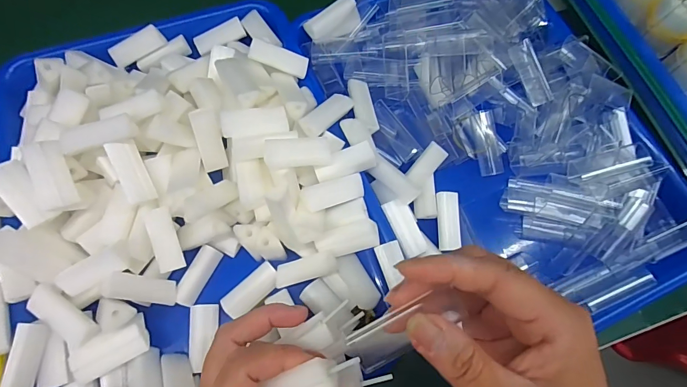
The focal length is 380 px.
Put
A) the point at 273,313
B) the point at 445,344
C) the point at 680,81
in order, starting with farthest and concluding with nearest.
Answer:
the point at 680,81
the point at 273,313
the point at 445,344

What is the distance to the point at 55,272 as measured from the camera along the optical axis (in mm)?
259

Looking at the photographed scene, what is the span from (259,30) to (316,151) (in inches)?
5.90

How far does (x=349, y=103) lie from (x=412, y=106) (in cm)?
6.2

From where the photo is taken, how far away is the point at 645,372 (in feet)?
3.327

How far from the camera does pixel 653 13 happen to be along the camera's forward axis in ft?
1.035

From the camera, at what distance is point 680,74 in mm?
311

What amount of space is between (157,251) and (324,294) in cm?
12.2

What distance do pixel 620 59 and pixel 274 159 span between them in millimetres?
316

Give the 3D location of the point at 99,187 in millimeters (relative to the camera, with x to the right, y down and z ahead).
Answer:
(-180, -4, 282)

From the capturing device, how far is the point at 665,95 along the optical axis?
0.310m

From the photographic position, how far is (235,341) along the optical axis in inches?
7.96

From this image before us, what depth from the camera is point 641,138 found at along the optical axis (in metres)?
0.311

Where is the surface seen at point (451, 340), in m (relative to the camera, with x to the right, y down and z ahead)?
(0.045, 0.060, 0.157)

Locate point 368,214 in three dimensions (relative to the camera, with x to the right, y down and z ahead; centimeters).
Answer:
(1.8, 1.5, 27.9)

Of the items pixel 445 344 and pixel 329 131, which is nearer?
pixel 445 344

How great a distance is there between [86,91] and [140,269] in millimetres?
144

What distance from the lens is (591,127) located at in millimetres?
321

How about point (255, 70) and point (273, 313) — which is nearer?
point (273, 313)

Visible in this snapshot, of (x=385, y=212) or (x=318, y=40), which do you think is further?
(x=318, y=40)

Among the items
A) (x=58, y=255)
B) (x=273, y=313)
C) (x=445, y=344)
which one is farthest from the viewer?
(x=58, y=255)

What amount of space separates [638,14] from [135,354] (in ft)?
1.565

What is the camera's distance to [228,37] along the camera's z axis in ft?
1.132
